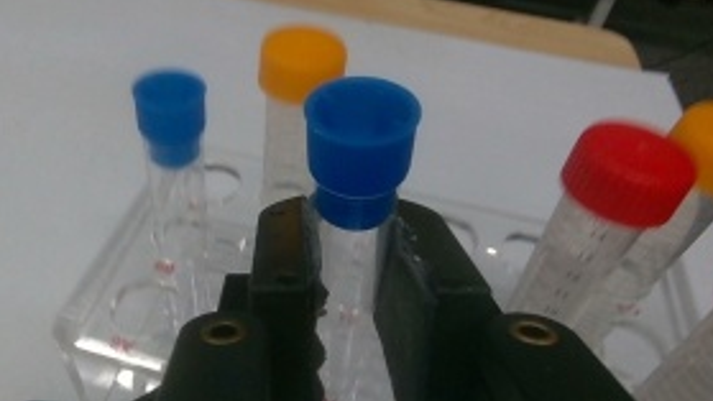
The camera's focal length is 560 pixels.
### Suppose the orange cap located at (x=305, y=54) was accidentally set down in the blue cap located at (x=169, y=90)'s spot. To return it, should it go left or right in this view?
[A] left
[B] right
[B] right

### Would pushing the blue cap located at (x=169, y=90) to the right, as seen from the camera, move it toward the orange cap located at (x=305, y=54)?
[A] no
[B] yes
[B] yes

